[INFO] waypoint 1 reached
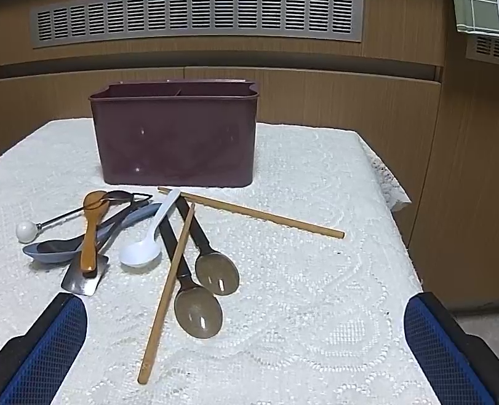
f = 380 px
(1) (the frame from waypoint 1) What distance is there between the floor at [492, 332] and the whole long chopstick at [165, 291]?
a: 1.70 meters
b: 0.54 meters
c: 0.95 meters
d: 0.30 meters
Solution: c: 0.95 meters
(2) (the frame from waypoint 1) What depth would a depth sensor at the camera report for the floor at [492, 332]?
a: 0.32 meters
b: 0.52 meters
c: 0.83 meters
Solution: c: 0.83 meters
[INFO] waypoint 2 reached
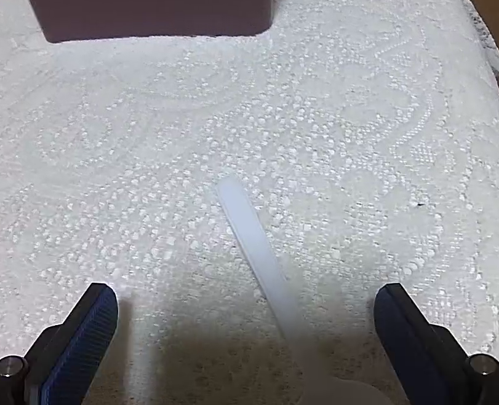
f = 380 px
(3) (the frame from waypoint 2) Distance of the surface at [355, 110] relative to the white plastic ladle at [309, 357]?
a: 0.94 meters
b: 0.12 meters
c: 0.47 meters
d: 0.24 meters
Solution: b: 0.12 meters
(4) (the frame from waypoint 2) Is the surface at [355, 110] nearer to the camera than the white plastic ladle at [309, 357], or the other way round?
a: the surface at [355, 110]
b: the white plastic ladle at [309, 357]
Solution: b: the white plastic ladle at [309, 357]
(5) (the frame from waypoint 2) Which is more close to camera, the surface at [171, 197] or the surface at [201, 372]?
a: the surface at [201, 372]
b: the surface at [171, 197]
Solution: a: the surface at [201, 372]
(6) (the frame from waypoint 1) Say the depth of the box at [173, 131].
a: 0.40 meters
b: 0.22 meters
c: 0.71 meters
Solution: a: 0.40 meters
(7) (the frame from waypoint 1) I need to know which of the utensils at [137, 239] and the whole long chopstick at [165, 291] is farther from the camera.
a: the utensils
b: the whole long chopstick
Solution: a: the utensils
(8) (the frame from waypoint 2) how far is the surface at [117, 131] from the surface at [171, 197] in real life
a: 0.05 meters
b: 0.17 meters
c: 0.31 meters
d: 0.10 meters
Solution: a: 0.05 meters
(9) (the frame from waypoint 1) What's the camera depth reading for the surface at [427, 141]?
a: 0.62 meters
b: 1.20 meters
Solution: a: 0.62 meters
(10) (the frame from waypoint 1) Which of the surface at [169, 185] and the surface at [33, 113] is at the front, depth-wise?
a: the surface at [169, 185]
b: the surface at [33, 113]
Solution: a: the surface at [169, 185]
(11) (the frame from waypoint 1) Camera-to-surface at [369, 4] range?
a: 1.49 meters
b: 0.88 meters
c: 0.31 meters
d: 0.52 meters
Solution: d: 0.52 meters
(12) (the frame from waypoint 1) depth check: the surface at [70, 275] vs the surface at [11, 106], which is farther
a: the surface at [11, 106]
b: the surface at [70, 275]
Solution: a: the surface at [11, 106]
